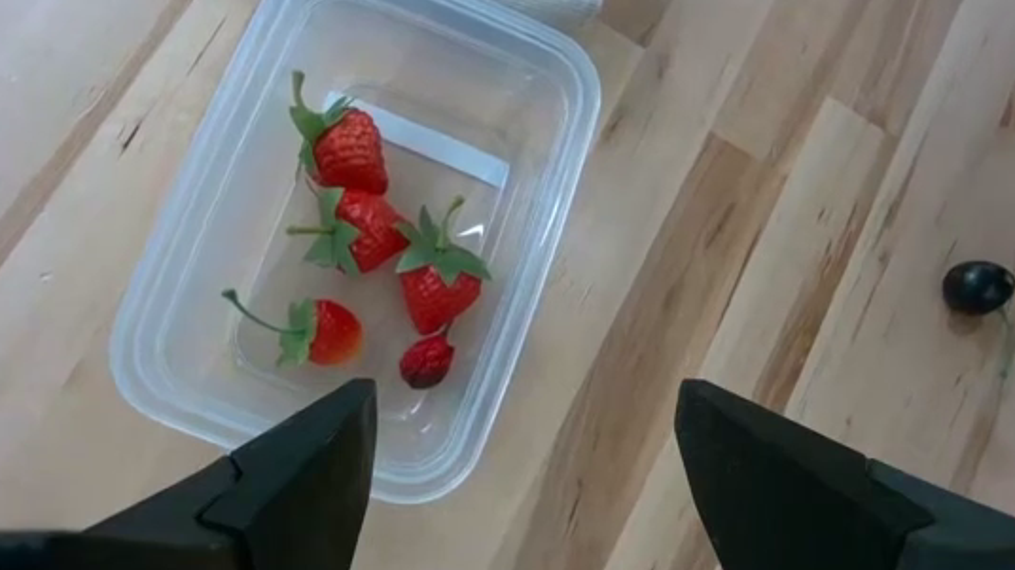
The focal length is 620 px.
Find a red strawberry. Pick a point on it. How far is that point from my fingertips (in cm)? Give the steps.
Where the fingertips would meet: at (539, 411), depth: about 11.0 cm
Red strawberry: at (341, 139), depth: about 22.7 cm
Ahead = object depth - fingertip depth = 22.7 - 11.0 = 11.7 cm
Right of the fingertips: about -6.2 cm
Down from the fingertips: about -8.0 cm
Distance = sqrt(ahead^2 + right^2 + down^2) = sqrt(11.7^2 + (-6.2)^2 + (-8.0)^2) = 15.5 cm
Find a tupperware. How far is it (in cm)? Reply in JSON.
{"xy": [472, 80], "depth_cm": 27.1}
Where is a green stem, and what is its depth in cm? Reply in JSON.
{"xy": [228, 292], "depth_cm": 23.8}
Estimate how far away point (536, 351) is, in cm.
26.1
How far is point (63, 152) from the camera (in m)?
0.242
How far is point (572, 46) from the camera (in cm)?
22.1
